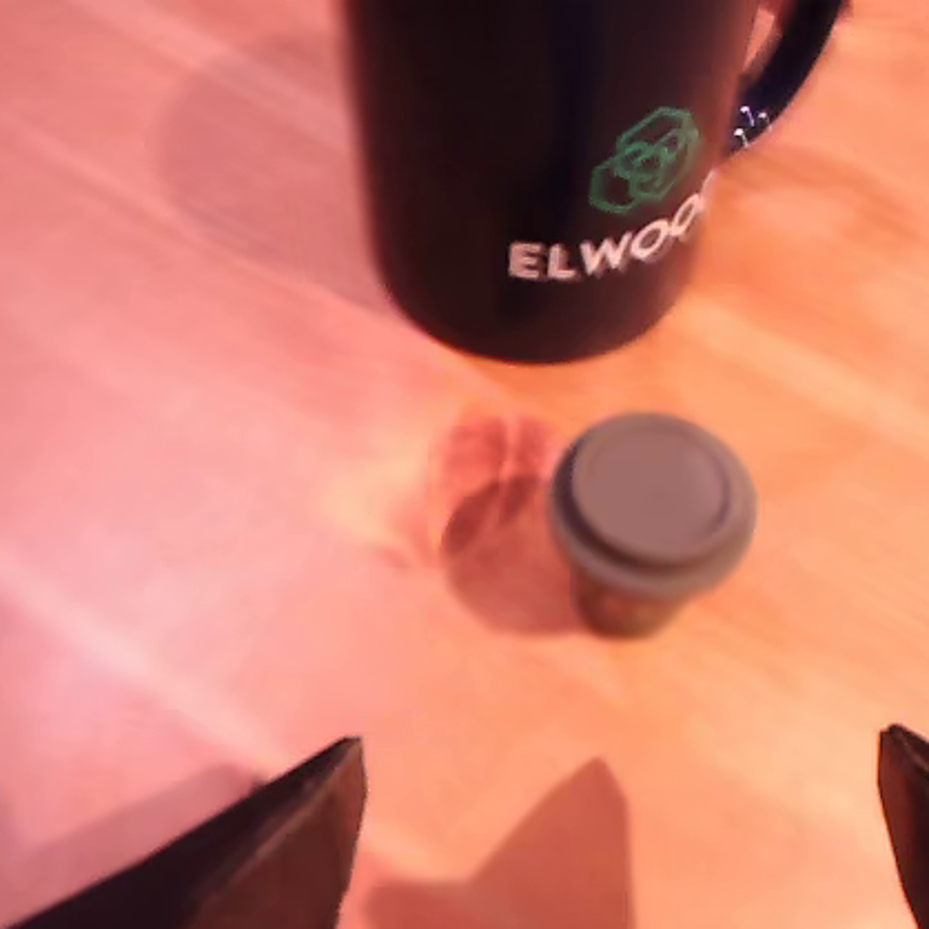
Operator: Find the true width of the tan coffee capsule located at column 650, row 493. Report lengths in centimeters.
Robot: 3 centimeters
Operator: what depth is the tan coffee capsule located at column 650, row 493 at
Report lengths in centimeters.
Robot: 17 centimeters
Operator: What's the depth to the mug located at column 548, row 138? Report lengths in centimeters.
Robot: 17 centimeters
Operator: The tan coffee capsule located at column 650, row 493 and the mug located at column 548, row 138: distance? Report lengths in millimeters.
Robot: 63 millimeters
